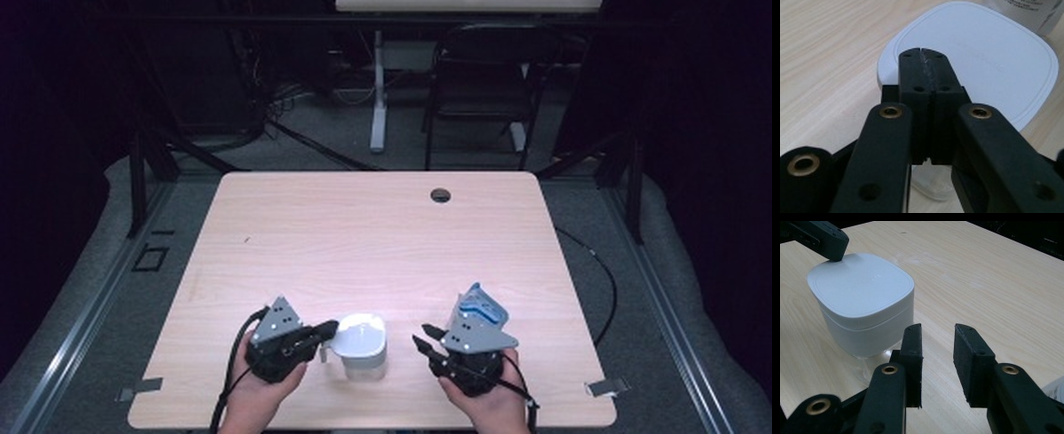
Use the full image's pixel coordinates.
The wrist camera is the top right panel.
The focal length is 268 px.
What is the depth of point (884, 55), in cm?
11.3
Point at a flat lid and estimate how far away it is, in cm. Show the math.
Pixel: (987, 54)
Edges: (897, 34), (1053, 85)
Size in the image = √((1053 - 897)² + (85 - 34)²) = 164 px
Physical size ≈ 7.5 cm
Distance from the camera = focal length · physical size / size in the image = 268 · 7.5 / 164 = 12.3 cm
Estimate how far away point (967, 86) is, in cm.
10.5
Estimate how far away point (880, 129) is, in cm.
6.9
